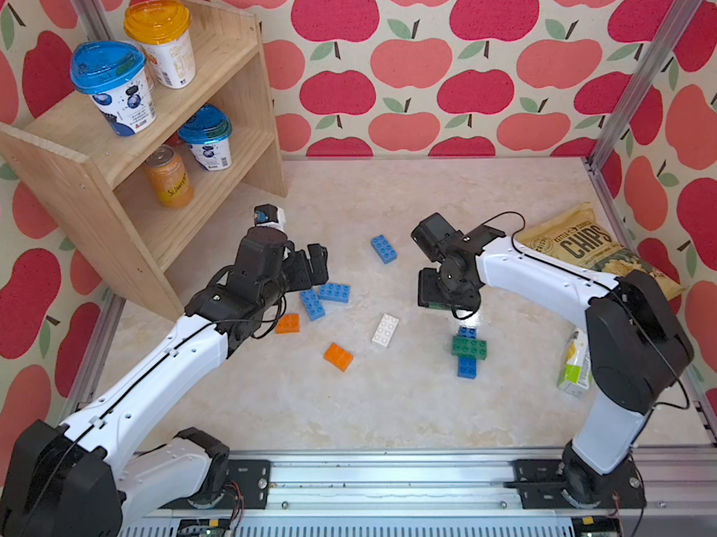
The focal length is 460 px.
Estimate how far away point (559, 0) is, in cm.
95.0
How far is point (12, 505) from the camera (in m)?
0.413
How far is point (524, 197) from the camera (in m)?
1.158
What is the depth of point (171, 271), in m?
0.796
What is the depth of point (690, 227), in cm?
93.0
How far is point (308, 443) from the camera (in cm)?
80.1
